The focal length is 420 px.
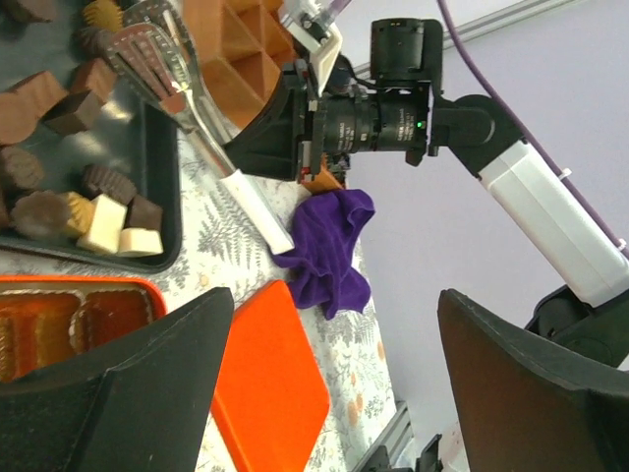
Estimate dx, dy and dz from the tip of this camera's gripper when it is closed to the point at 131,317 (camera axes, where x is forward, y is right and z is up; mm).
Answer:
(110, -117, -28)

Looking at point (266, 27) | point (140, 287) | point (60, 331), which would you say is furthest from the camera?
point (266, 27)

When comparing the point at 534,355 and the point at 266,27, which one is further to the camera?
the point at 266,27

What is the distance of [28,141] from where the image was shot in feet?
0.885

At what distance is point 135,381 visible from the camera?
3.18 inches

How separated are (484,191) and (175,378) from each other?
2.816ft

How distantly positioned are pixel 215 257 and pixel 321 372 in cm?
24.3

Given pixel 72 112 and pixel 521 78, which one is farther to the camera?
pixel 521 78

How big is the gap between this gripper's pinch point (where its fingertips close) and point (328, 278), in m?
0.424

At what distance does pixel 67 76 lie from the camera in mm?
310

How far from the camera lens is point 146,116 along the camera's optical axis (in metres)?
0.370

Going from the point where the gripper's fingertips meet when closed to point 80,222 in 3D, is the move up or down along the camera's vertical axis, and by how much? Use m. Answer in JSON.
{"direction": "up", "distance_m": 0.029}

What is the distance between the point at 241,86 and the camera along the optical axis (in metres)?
0.456

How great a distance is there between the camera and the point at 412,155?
42.4 cm

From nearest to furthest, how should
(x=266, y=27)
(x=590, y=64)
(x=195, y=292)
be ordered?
1. (x=195, y=292)
2. (x=266, y=27)
3. (x=590, y=64)

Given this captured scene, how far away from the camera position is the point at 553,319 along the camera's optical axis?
0.432 meters

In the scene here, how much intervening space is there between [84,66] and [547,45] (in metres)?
0.860

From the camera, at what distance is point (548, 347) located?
0.087 metres

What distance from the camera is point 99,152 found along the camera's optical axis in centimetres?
31.8

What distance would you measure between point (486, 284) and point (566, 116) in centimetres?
36.9

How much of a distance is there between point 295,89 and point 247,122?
162mm

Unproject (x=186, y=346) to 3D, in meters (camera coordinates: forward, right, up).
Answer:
(0.106, -0.031, -0.027)

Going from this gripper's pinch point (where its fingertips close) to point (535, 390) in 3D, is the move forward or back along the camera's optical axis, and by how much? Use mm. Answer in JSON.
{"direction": "back", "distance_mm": 76}

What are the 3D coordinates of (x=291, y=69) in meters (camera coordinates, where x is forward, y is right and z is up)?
(0.384, -0.020, 0.150)

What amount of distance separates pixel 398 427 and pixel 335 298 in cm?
35.9

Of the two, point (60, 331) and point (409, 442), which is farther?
point (409, 442)

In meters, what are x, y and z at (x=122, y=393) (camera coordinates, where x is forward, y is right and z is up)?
(0.076, -0.034, -0.028)
